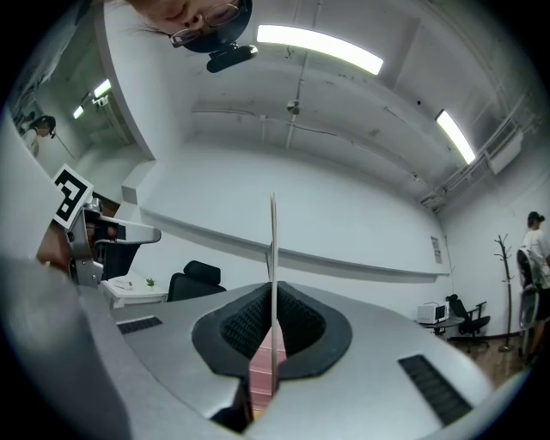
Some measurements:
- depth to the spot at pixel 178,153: 1.69m
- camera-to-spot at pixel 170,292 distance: 0.88m
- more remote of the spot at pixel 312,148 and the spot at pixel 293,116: The spot at pixel 312,148
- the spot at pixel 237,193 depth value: 1.47m
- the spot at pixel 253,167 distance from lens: 1.70m
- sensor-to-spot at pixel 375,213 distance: 1.66m
